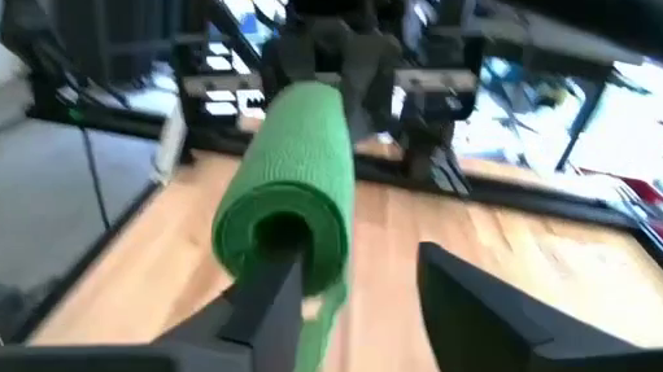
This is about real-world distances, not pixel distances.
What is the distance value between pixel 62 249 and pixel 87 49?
5.127 ft

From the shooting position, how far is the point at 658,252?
62.8 centimetres

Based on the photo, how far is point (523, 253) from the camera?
581 mm

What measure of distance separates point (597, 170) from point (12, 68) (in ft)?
12.290

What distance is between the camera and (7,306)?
1.075 feet

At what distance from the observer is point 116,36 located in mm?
2495

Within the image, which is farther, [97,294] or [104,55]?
[104,55]

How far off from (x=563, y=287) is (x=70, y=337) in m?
0.548

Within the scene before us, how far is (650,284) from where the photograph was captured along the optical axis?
57.0 cm

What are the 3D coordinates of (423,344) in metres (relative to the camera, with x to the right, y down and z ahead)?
(0.091, 0.157, 0.416)

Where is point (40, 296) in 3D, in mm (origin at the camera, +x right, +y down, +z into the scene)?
(-268, 102, 377)

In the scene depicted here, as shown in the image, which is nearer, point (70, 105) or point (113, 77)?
point (70, 105)

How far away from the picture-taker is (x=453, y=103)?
25.1 cm

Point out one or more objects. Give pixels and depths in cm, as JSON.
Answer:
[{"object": "hollow core", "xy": [278, 232], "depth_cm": 10.7}]

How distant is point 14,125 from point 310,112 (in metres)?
2.585

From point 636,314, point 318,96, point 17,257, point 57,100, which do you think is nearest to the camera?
point 318,96

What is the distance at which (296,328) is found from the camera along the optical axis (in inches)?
3.68

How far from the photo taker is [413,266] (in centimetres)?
51.8
